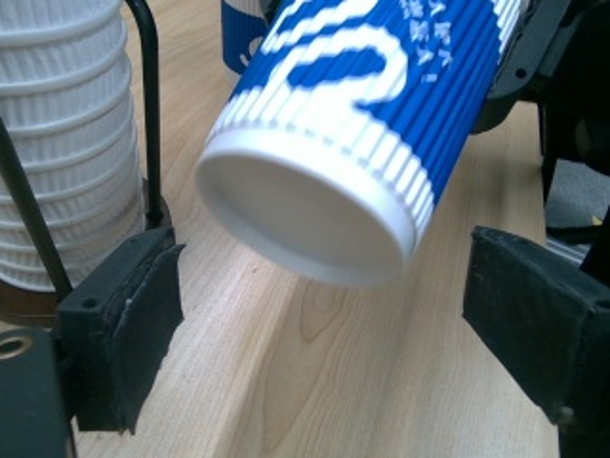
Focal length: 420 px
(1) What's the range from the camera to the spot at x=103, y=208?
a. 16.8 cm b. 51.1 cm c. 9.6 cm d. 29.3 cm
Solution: a. 16.8 cm
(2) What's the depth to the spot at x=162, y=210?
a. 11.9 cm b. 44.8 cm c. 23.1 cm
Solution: c. 23.1 cm
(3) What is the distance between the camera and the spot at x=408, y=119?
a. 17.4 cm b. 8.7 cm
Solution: b. 8.7 cm
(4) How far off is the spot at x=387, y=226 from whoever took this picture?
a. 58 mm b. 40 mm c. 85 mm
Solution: c. 85 mm
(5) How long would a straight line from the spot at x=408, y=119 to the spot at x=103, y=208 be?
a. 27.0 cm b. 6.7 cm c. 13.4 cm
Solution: c. 13.4 cm
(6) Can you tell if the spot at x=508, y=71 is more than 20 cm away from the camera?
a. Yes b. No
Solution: b. No
